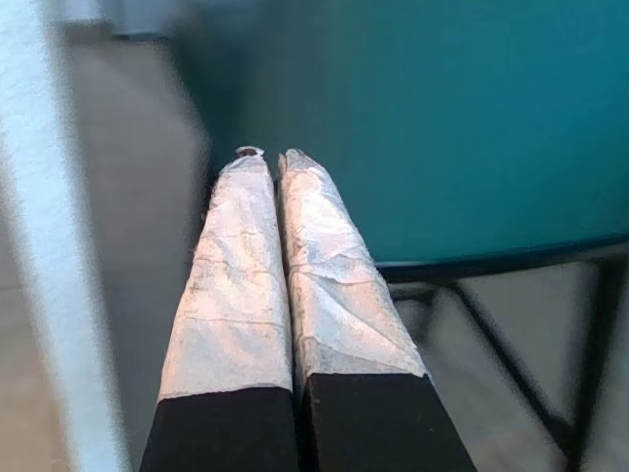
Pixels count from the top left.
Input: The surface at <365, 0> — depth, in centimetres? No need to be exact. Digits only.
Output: 28
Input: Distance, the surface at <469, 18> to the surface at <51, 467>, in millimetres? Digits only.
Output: 823
